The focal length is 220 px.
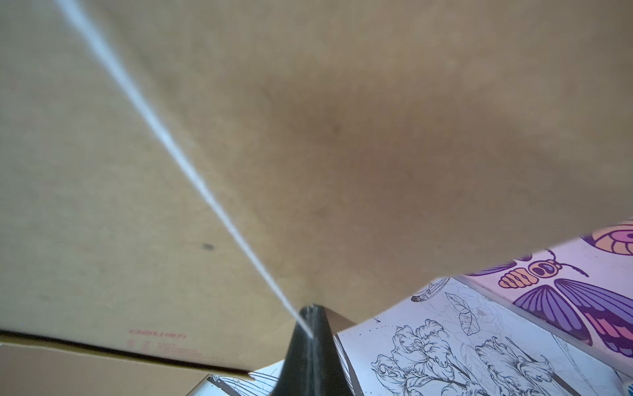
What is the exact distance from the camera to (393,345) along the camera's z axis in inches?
12.91

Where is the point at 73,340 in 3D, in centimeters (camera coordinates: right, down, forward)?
(-12.8, 7.4, 12.0)

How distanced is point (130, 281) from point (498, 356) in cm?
45.6

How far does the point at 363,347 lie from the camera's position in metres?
0.32

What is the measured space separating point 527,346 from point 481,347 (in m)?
0.07

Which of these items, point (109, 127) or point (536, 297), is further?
point (536, 297)

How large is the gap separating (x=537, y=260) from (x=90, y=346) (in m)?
0.54

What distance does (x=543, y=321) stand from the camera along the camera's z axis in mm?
370

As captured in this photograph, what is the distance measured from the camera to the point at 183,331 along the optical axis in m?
0.12

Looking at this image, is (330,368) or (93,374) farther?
(93,374)

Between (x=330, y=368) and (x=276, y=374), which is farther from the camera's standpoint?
(x=276, y=374)

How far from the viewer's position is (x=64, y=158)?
0.171ft

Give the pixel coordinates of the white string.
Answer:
(191,175)

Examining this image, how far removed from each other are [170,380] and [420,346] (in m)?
0.34

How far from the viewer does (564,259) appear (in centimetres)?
33.2

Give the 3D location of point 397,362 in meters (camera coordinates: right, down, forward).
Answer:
(0.121, 0.220, 0.312)

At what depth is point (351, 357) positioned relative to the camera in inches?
12.35

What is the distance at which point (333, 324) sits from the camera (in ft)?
0.36
